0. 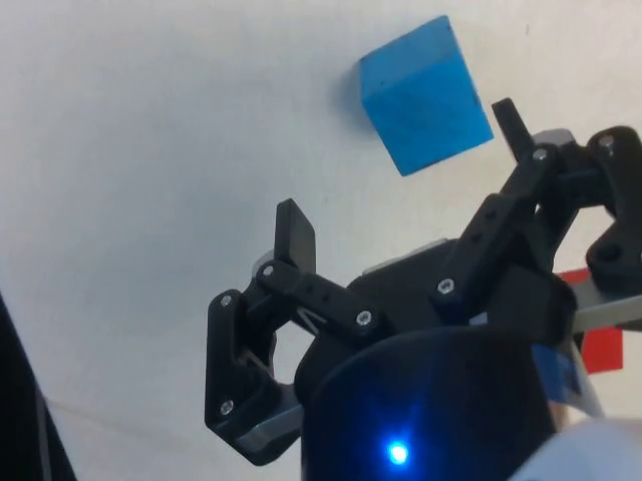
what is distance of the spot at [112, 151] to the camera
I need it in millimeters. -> 371
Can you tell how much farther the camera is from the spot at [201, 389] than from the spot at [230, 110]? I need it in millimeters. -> 163
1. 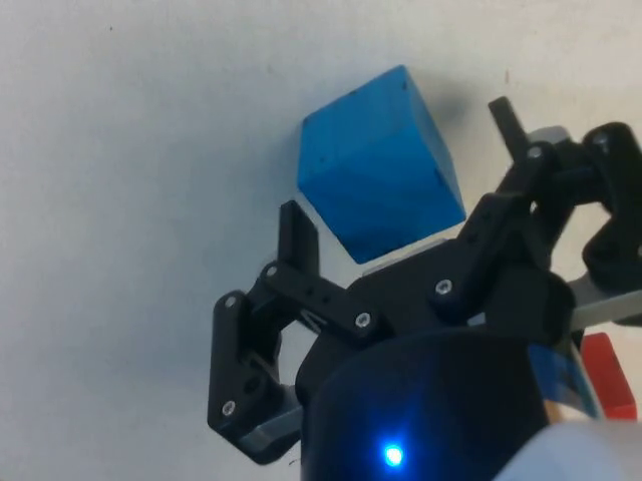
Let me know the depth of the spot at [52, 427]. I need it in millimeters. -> 432
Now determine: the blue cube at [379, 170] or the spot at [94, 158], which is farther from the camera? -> spot at [94, 158]
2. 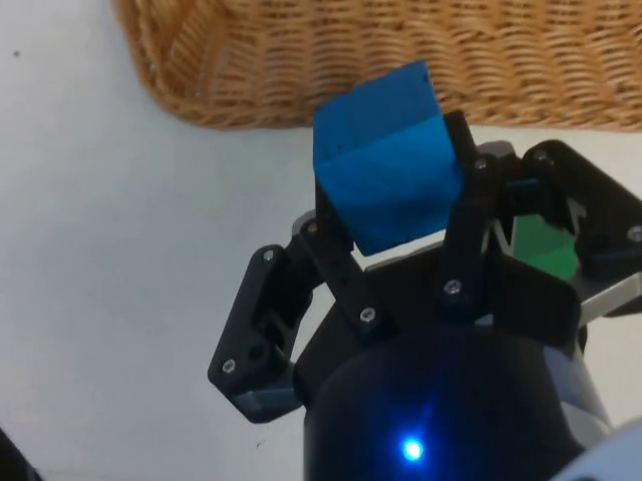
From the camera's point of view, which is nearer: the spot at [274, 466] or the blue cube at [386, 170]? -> blue cube at [386, 170]
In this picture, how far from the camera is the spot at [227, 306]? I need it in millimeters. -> 478
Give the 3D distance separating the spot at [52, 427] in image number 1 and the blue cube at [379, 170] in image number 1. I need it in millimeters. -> 334
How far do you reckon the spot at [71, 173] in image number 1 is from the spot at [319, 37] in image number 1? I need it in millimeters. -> 135
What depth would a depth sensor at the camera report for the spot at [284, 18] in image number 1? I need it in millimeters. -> 240
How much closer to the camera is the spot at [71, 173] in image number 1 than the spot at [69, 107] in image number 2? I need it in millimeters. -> 74
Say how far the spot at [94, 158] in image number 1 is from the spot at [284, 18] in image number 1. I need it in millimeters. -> 112
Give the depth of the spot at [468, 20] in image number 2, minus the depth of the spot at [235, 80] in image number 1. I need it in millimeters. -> 60
